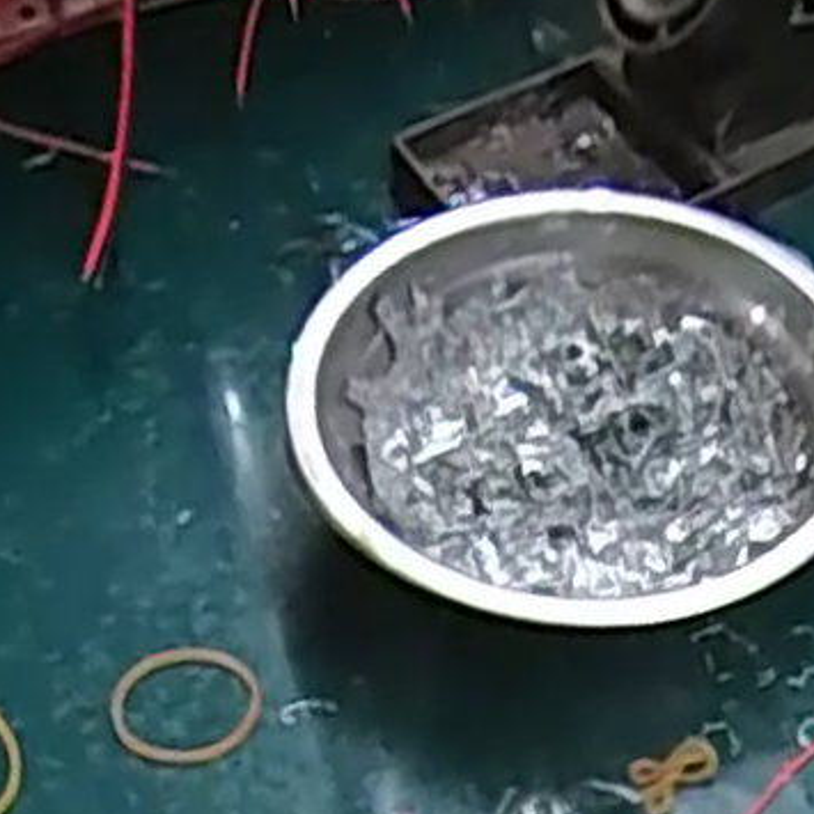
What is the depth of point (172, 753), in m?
0.356
